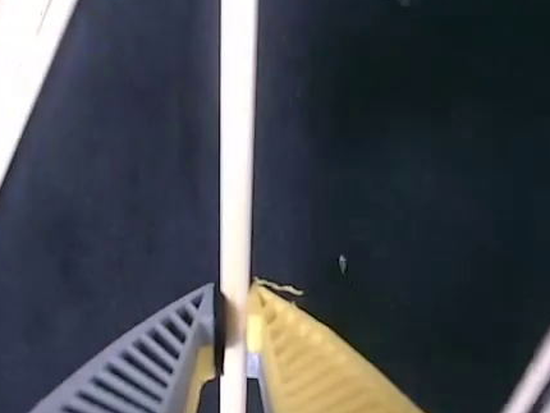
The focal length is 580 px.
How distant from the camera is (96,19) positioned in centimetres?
15.5

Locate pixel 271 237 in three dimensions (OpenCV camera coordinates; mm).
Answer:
(-1, 10, 186)

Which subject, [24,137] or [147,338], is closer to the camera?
[147,338]

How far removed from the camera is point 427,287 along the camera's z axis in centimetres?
19.8

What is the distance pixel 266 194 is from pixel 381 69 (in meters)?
0.050

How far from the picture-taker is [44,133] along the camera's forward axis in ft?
0.547

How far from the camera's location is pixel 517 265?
0.196 meters

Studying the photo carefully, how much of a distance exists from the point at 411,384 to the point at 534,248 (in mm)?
66

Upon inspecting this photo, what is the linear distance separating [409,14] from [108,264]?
0.118m

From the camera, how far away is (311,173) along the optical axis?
0.583ft

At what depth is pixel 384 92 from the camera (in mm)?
170

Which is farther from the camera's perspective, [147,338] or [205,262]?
[205,262]

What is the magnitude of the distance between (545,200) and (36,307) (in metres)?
0.171

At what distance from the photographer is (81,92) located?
163mm

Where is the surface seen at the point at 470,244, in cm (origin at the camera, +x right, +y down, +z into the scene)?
(6.4, 1.3, 19.2)

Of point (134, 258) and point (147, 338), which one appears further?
point (134, 258)

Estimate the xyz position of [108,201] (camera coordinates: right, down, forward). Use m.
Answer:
(-0.051, -0.002, 0.177)

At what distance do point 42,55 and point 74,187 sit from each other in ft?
0.127

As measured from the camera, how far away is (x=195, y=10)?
6.11 inches

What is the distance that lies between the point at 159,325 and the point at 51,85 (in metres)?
0.085

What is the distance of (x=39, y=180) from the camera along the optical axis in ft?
0.567
